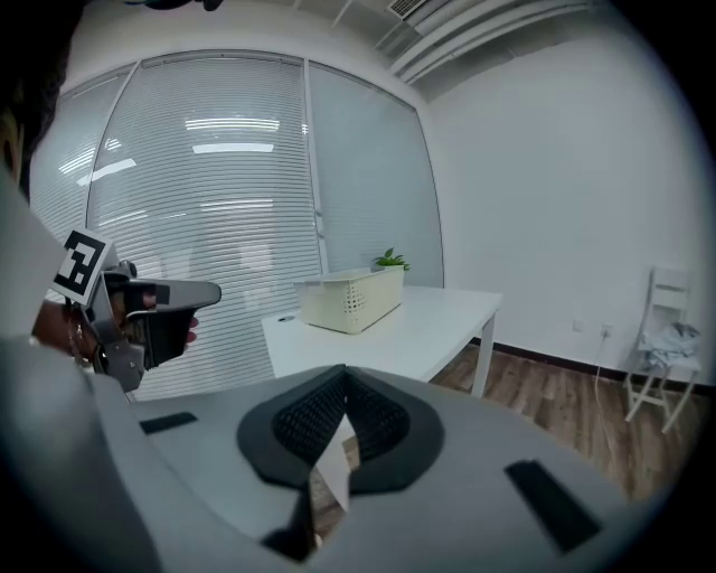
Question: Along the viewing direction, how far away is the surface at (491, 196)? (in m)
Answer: Estimated at 1.032 m.

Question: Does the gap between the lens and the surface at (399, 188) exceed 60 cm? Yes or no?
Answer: Yes

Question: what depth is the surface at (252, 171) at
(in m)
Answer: Looks like 0.596 m.

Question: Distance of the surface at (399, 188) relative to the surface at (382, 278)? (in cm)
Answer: ~86.9 cm

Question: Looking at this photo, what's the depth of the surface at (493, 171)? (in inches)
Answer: It's 37.9 in away.

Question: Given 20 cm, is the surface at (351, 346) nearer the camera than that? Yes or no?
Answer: No

